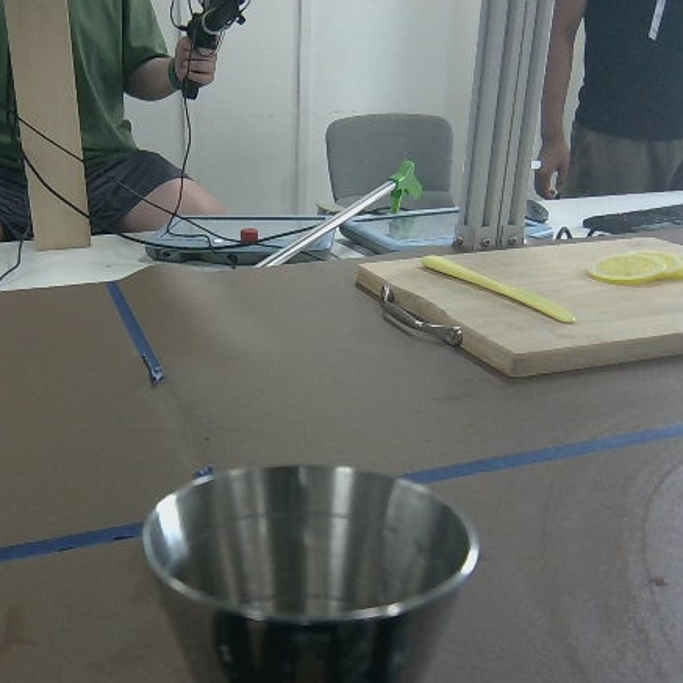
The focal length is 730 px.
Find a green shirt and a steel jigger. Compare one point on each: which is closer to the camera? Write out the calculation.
Green shirt: pixel (102, 78), depth ≈ 155.7 cm
Steel jigger: pixel (310, 577), depth ≈ 21.6 cm
Compare the depths: 21.6 < 155.7
Answer: steel jigger
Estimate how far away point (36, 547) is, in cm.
30.7
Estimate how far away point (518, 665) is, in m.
0.24
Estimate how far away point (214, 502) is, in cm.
22.0
